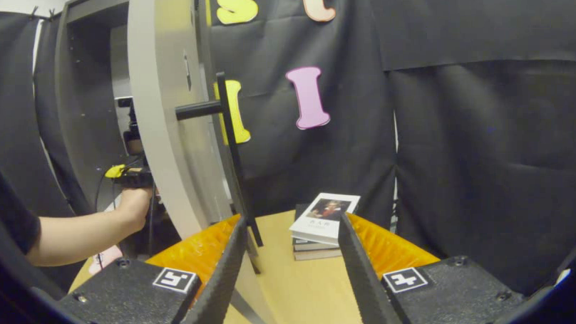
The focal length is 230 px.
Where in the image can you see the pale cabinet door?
(165,103)

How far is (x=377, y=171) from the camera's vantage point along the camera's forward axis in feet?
3.528

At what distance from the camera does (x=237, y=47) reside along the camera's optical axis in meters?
0.840

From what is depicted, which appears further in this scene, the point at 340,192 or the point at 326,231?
the point at 340,192

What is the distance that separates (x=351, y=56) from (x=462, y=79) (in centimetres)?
53.4

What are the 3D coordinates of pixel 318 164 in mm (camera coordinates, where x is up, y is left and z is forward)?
(-12, -131, 979)

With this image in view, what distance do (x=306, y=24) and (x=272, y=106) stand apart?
1.609ft

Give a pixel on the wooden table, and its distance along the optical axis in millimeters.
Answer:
(304,302), 491 millimeters

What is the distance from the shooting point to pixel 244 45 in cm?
84.6

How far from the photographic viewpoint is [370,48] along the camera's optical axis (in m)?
0.940

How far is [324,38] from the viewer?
35.21 inches

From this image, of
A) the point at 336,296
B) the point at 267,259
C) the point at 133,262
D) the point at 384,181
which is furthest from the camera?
the point at 384,181

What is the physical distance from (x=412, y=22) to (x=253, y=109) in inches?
33.34

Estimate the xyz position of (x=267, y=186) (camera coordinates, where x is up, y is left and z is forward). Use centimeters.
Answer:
(-11.4, 8.3, 92.9)

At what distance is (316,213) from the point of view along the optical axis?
0.700m

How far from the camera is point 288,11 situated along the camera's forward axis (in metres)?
0.849

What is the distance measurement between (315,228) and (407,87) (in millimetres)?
809

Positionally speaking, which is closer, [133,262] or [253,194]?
[133,262]

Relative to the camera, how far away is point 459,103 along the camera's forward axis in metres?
0.685
